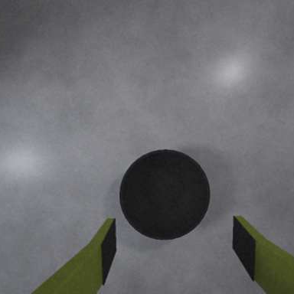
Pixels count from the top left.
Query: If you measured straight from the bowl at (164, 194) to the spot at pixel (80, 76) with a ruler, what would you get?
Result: 18.9 centimeters
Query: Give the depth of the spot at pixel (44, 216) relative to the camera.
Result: 25.2 centimeters
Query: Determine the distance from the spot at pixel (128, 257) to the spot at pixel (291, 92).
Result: 31.2 centimeters
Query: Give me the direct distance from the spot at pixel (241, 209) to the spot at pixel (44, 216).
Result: 25.9 centimeters
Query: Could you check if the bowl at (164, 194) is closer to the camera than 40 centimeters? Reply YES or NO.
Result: YES
